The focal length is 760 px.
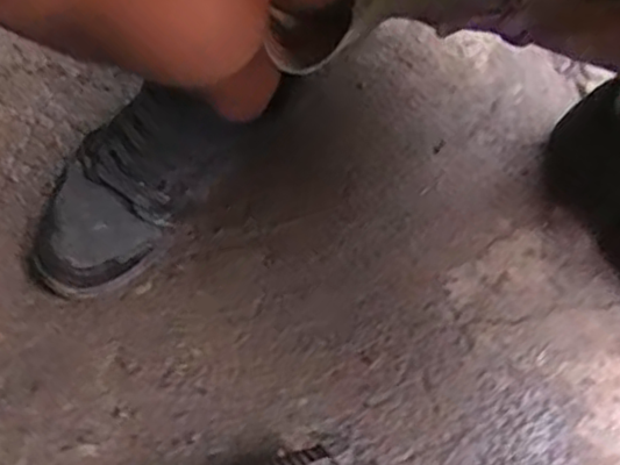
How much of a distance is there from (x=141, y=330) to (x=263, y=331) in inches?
3.65

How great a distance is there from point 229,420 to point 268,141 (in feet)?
0.780

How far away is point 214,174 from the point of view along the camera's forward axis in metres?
0.566

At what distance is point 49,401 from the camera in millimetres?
521

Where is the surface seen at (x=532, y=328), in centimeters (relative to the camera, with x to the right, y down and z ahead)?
(16.6, 7.5, 61.0)

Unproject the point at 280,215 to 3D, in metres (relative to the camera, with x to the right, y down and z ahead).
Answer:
(-0.025, -0.013, 0.623)

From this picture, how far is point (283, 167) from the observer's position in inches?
25.25

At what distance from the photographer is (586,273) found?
64.2cm

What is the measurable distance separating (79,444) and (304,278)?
0.214m

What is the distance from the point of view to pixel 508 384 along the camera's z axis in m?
0.585

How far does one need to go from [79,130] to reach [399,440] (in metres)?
0.355

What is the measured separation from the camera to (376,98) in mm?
681

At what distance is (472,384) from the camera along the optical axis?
581mm

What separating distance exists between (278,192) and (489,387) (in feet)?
0.728

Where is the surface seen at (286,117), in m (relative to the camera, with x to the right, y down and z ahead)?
(-0.022, -0.095, 0.656)

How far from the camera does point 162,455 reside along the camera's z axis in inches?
20.35

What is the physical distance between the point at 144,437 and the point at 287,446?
103 millimetres

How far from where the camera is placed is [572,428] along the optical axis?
57.8cm
